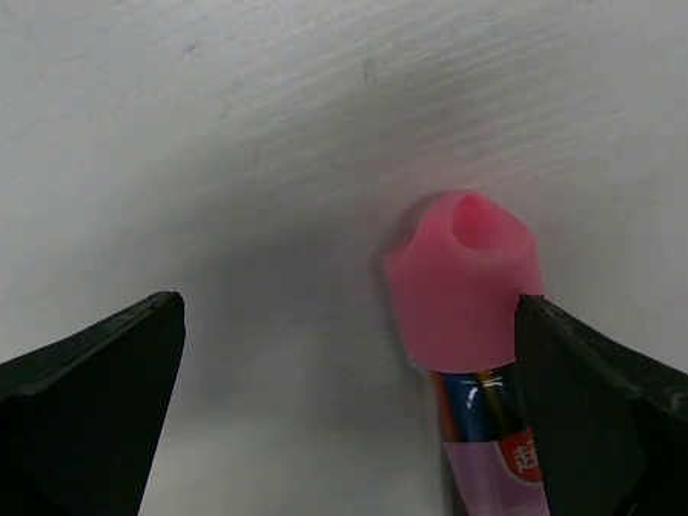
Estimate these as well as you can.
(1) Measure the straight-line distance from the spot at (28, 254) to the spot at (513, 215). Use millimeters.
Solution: Approx. 147 mm
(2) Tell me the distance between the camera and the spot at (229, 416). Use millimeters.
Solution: Approx. 213 mm
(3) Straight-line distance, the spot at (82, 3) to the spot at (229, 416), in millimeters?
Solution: Approx. 137 mm
